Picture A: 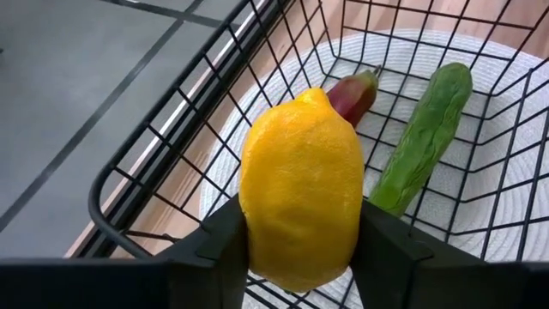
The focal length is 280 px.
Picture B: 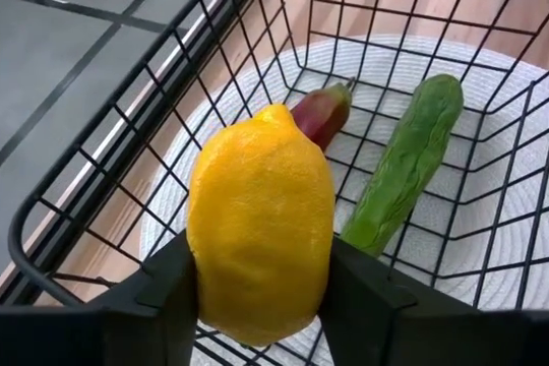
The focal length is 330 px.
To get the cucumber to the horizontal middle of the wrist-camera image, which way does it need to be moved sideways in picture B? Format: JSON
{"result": "left"}
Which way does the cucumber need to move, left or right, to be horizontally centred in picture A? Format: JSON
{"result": "left"}
